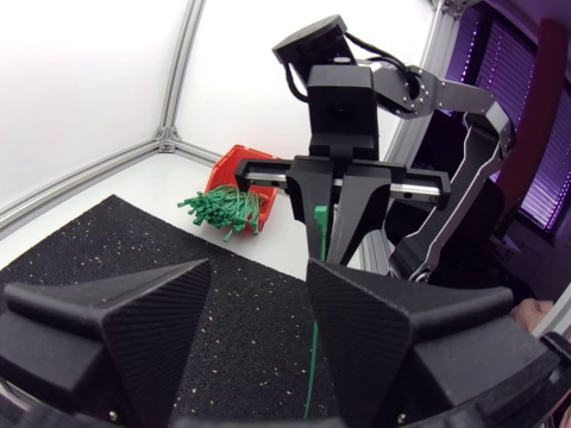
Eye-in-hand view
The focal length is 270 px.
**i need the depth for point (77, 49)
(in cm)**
34.9 centimeters

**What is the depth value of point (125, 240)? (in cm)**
42.6 centimeters

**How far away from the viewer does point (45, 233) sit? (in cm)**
35.7 centimeters

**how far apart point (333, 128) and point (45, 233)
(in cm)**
52.1 centimeters

